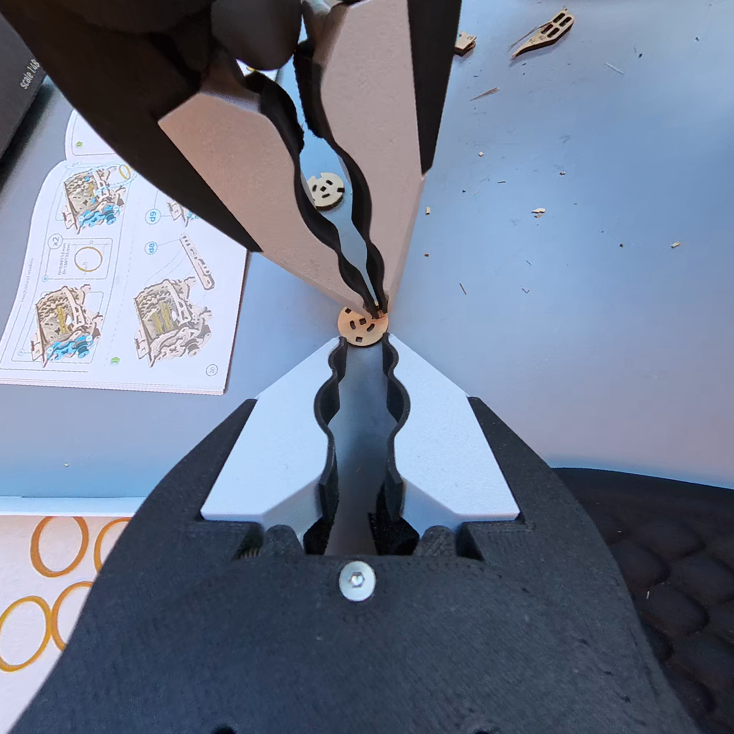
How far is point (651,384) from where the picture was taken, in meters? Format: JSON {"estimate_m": 0.138}
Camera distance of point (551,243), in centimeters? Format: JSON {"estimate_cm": 16.0}
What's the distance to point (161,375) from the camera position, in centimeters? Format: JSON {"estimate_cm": 16.3}
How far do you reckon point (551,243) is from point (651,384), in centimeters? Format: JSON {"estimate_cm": 8.2}
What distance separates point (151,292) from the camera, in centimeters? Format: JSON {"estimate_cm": 17.7}
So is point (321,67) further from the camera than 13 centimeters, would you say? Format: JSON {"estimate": false}
